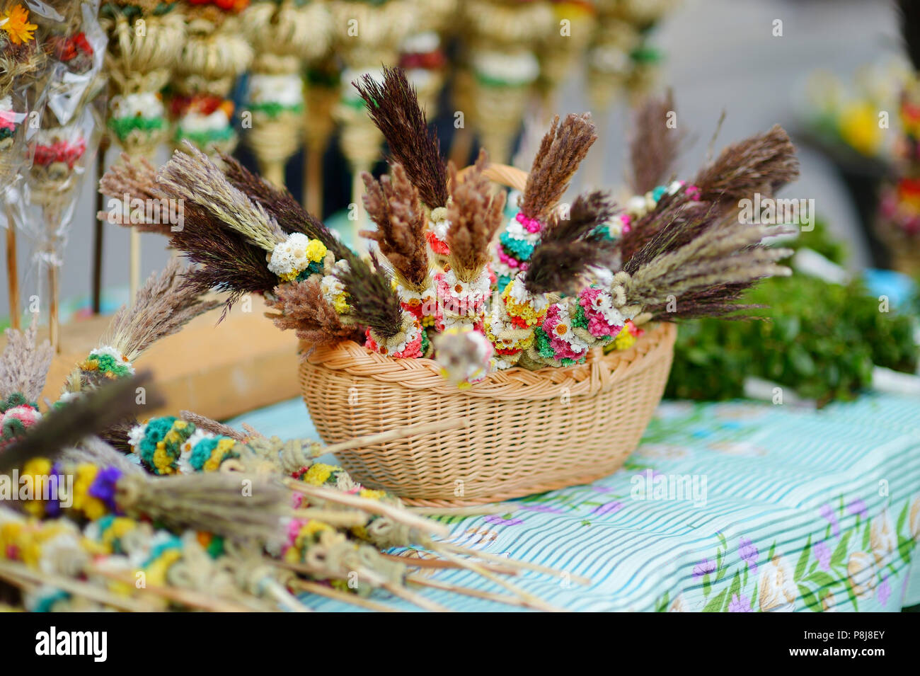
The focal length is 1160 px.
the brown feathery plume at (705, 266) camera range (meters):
1.070
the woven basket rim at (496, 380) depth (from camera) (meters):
1.157
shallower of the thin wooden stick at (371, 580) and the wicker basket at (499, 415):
thin wooden stick
